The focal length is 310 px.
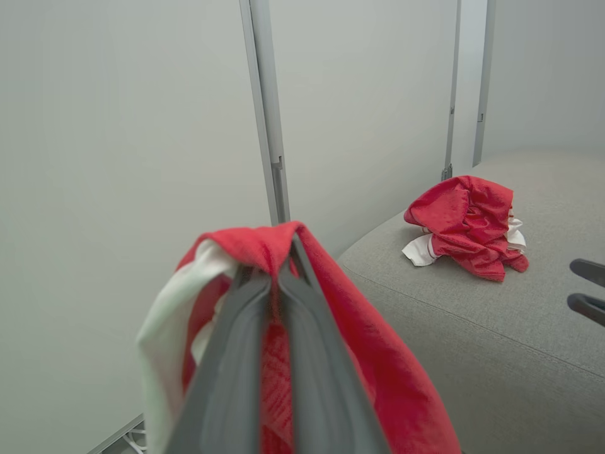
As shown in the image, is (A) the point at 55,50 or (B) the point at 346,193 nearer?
(A) the point at 55,50

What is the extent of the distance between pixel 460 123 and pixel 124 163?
1.53 meters

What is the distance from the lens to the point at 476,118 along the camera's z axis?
1.48 m

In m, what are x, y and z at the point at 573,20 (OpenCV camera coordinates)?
(0.936, -0.711, 1.044)

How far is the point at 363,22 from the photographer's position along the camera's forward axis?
879mm

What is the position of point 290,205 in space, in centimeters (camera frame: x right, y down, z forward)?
(-3.4, -5.8, 83.1)

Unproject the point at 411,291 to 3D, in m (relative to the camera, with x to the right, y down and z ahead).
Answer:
(0.172, 0.102, 0.503)

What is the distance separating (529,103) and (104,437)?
5.690 feet

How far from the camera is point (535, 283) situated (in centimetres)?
45.0

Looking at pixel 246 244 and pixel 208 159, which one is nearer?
pixel 246 244

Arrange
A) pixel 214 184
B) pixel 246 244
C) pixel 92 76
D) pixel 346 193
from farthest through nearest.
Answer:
pixel 346 193 > pixel 214 184 > pixel 92 76 > pixel 246 244

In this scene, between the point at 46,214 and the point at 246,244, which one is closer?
the point at 246,244

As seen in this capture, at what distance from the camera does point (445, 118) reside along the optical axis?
1.46 m

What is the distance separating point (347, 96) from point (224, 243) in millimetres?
914

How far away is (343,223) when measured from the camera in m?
1.03

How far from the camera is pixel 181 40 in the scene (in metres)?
0.52

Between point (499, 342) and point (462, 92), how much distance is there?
138.5cm

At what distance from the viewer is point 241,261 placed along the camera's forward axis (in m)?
0.09

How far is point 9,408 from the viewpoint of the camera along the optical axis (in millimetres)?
444

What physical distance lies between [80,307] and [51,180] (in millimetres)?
217

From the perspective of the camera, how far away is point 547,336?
1.276 ft

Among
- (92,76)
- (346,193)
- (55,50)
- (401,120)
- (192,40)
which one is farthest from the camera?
(401,120)

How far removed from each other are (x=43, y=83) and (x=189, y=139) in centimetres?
23.6
